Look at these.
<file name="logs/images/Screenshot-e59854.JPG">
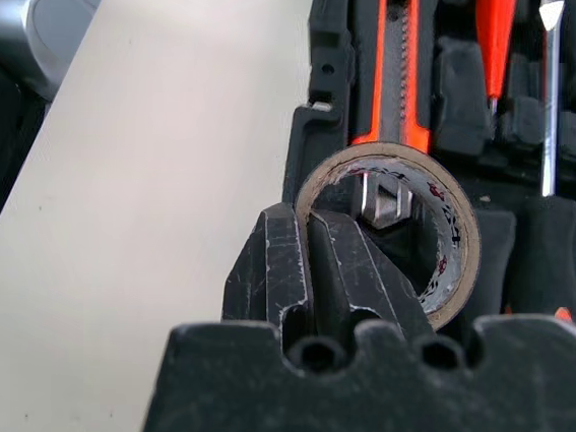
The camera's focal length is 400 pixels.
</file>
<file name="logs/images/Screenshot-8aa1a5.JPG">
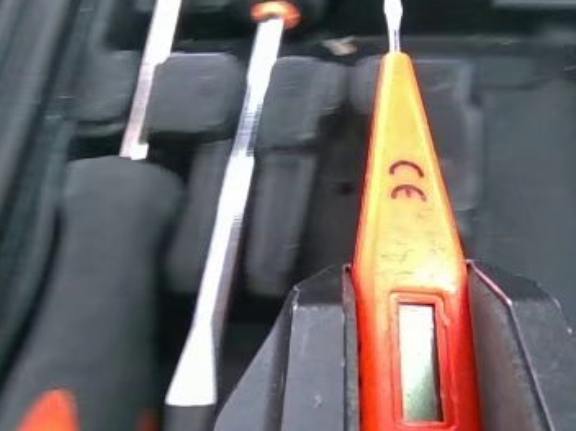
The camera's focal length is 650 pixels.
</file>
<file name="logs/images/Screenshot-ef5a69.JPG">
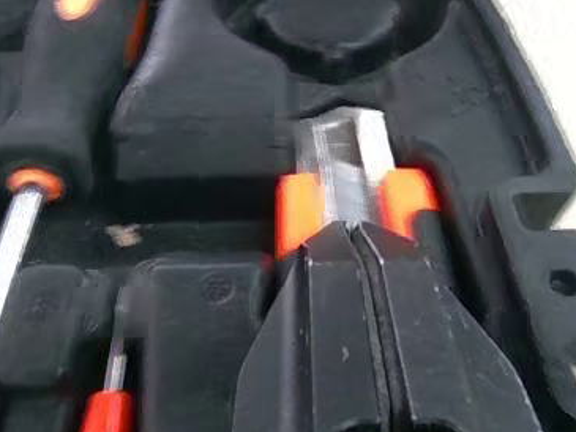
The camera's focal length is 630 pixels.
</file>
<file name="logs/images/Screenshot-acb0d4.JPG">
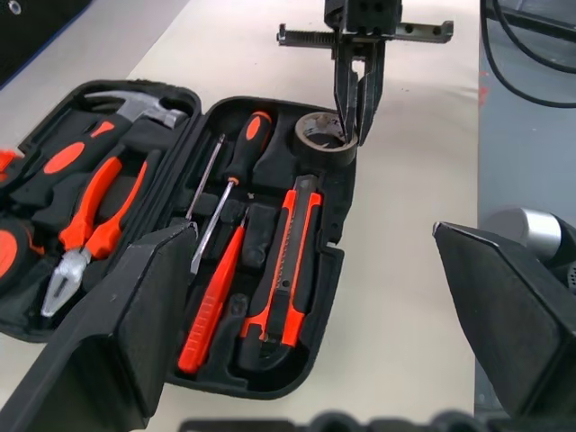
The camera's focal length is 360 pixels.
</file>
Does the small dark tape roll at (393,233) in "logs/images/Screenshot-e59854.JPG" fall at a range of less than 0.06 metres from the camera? No.
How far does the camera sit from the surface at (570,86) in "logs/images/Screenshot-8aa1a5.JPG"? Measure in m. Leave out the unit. 0.131
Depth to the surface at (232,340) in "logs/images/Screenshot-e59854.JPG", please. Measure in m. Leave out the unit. 0.060
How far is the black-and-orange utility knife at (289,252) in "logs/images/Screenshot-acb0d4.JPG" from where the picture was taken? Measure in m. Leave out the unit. 0.250
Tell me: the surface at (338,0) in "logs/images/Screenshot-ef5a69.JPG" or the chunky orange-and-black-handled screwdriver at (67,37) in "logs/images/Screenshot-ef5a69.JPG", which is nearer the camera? chunky orange-and-black-handled screwdriver at (67,37) in "logs/images/Screenshot-ef5a69.JPG"
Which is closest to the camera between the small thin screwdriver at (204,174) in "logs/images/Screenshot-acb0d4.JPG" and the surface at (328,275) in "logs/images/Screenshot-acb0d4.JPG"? surface at (328,275) in "logs/images/Screenshot-acb0d4.JPG"
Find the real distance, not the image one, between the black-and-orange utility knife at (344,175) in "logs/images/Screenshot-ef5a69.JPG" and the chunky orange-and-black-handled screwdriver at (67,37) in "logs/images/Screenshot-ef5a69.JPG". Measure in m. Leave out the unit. 0.067
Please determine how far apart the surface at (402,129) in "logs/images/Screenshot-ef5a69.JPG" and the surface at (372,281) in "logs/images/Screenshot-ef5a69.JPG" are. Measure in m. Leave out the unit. 0.054
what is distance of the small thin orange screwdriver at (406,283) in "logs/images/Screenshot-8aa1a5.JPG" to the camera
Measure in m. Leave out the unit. 0.088
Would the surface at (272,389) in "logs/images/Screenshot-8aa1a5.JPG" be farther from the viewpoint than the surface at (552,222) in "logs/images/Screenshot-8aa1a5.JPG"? No.
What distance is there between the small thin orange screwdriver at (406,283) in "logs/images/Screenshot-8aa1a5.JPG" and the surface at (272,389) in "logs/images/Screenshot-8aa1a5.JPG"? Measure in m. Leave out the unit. 0.027
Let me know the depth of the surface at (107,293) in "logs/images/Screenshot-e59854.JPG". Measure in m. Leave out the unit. 0.145
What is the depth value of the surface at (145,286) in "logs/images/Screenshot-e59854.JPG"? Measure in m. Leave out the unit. 0.147
